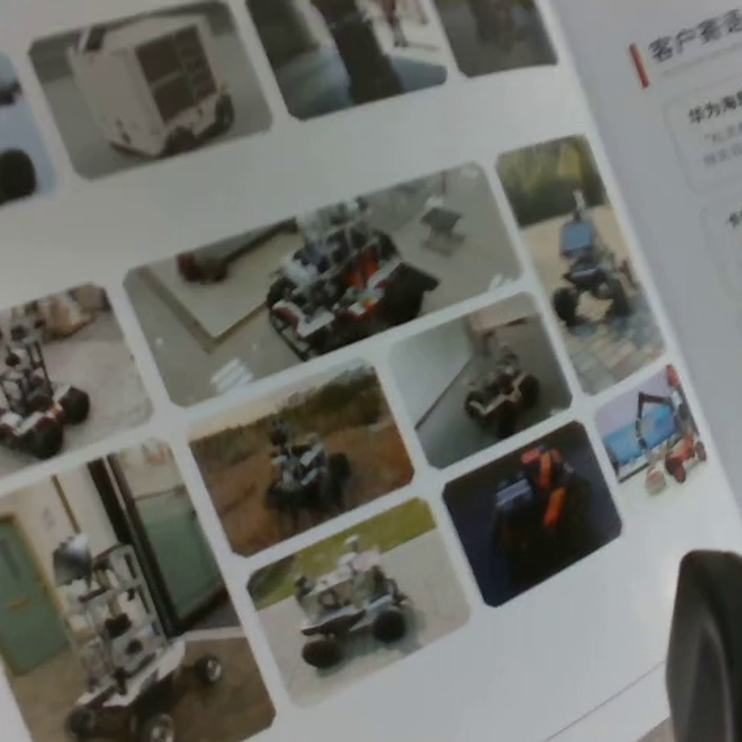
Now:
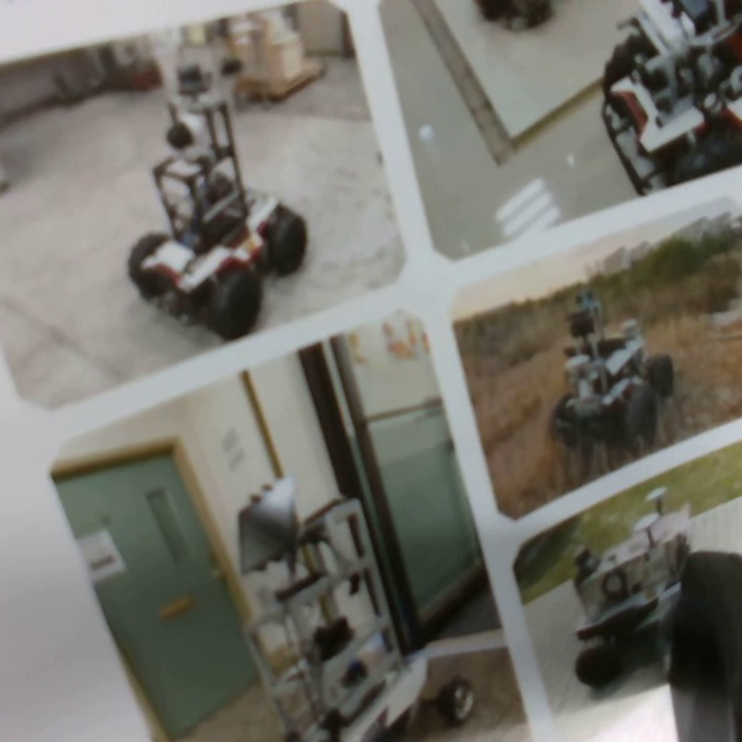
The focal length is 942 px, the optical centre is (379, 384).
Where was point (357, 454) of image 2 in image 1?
[129, 520]
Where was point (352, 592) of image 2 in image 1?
[130, 599]
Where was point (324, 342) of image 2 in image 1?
[104, 457]
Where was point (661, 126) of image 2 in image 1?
[308, 322]
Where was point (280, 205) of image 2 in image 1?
[72, 388]
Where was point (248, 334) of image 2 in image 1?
[55, 455]
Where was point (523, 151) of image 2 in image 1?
[223, 344]
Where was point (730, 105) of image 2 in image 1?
[349, 307]
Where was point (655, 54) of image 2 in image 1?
[296, 286]
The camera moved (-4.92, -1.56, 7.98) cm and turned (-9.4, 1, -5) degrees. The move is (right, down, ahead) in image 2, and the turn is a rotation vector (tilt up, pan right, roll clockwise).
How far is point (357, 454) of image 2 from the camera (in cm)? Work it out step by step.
In image 1: (129, 520)
Lens distortion: small
Without the rotation = (129, 520) rotated by (9.4, -1, 5) degrees = (109, 342)
Disparity in x = 109 - 357 = -248 px
Pixels from centre = 109 - 379 = -270 px
Depth = (focal length × move right - pixels from centre × move ahead) / disparity = (942 × (-4.92) - (-270) × 7.98) / (-248) = (-4634.64 - (-2154.6)) / (-248) = -2480.04 / (-248) = 10.0 cm
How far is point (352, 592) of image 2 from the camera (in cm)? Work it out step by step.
In image 1: (130, 599)
Lens distortion: small
Without the rotation = (130, 599) rotated by (9.4, -1, 5) degrees = (107, 419)
Disparity in x = 107 - 352 = -245 px
Pixels from centre = 107 - 379 = -272 px
Depth = (focal length × move right - pixels from centre × move ahead) / disparity = (942 × (-4.92) - (-272) × 7.98) / (-245) = (-4634.64 - (-2170.56)) / (-245) = -2464.08 / (-245) = 10.1 cm
